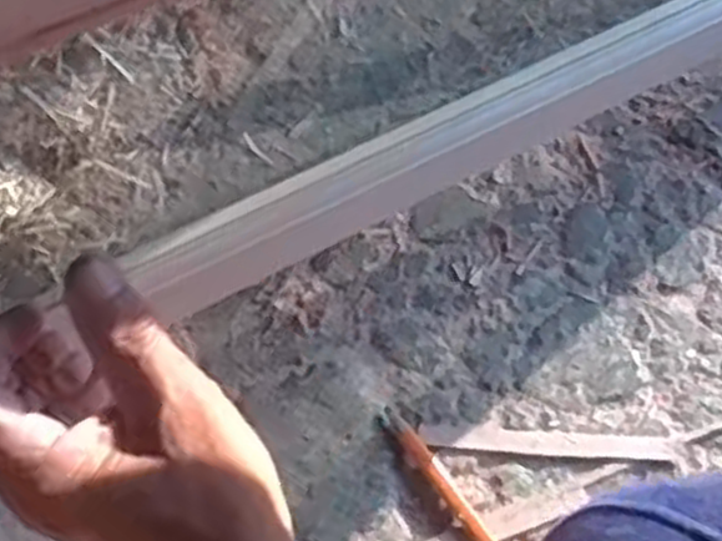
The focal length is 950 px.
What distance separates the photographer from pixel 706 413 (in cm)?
62.6

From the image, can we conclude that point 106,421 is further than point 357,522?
No

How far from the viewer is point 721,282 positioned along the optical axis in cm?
66.1

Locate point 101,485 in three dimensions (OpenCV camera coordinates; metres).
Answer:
(-0.087, 0.070, 0.326)

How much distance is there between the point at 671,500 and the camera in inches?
9.22

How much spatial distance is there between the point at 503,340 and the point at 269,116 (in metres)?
0.225

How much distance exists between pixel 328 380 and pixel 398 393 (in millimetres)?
45

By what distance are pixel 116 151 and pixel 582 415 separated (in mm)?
351

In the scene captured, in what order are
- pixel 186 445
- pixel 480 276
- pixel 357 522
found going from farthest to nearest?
pixel 480 276, pixel 357 522, pixel 186 445

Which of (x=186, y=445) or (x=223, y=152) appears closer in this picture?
(x=186, y=445)

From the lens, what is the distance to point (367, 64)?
2.279ft

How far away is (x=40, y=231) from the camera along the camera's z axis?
23.91 inches

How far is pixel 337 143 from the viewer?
674mm

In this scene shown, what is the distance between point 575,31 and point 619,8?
0.040 m

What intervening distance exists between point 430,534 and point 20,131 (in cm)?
36.1

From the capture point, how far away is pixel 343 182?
54.0 centimetres

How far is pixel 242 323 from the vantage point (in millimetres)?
627

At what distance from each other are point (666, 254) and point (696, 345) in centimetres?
6.5

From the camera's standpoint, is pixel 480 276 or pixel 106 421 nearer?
pixel 106 421

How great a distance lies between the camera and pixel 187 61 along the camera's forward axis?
26.26 inches

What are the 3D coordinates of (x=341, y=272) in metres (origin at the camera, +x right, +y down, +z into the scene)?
(-0.014, -0.001, 0.643)

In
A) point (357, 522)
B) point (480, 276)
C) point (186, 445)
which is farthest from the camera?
point (480, 276)

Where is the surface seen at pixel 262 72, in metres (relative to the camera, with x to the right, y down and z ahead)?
(-0.073, -0.147, 0.685)
